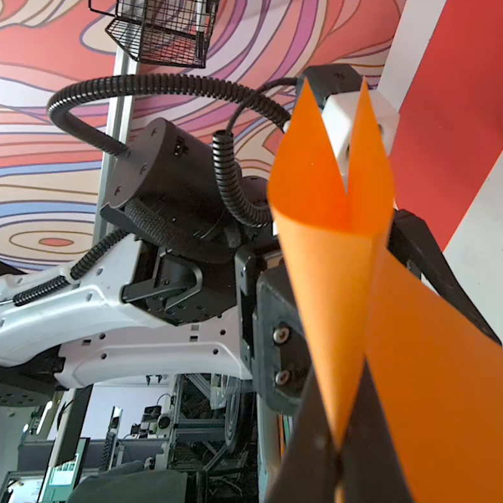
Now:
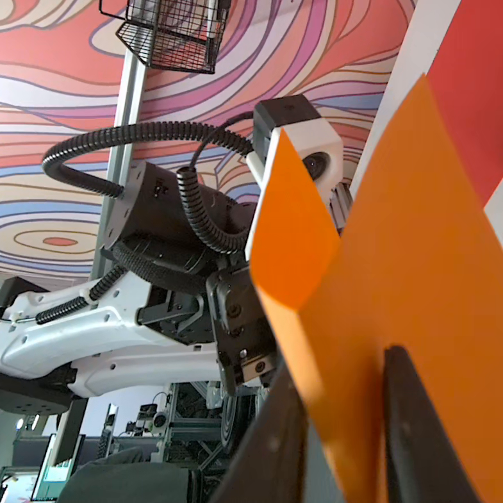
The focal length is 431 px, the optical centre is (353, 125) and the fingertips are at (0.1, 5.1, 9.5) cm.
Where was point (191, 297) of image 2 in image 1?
[184, 270]
